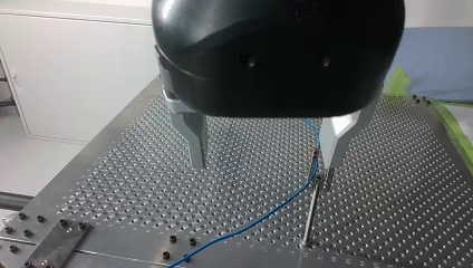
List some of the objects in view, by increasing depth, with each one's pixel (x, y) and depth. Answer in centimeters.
1. silver metal rod: [306, 241]; 51.2 cm
2. metal bar: [8, 201]; 60.2 cm
3. green tape: [459, 139]; 80.7 cm
4. green tape: [398, 83]; 101.8 cm
5. blue cloth: [438, 61]; 116.6 cm
6. white cabinet: [69, 77]; 171.8 cm

